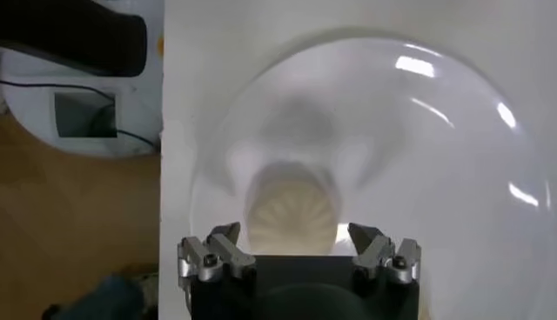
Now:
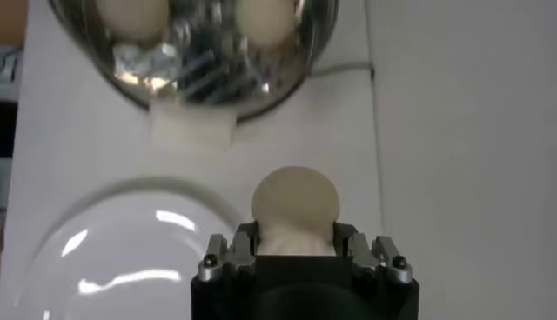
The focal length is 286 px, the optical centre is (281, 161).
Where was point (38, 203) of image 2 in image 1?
[203, 71]
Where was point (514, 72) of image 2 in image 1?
out of view
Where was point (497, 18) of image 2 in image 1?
out of view
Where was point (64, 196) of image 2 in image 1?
[237, 61]
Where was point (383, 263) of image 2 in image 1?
on the gripper
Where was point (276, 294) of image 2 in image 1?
on the gripper
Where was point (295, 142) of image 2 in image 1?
out of view
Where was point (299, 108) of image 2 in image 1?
out of view
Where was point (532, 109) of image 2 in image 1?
out of view
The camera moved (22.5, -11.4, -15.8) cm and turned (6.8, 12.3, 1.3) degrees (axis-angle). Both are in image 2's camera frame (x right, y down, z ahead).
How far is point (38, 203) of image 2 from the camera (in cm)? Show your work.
Match in image 1: (203, 71)
Lens distortion: small
Without the rotation = (203, 71) rotated by (-6.8, -12.3, -1.3) degrees = (134, 104)
Parallax in y = 104 - 203 = -99 px
Pixels from centre = 104 - 161 = -57 px
Depth = (focal length × move down - pixels from centre × move ahead) / parallax = (286 × (-11.4) - (-57) × (-15.8)) / (-99) = (-3260.4 - 900.6) / (-99) = -4161 / (-99) = 42.0 cm
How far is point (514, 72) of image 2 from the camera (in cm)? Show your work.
Match in image 1: out of view, so can't triangulate
Depth by eye ≈ 29.3 cm
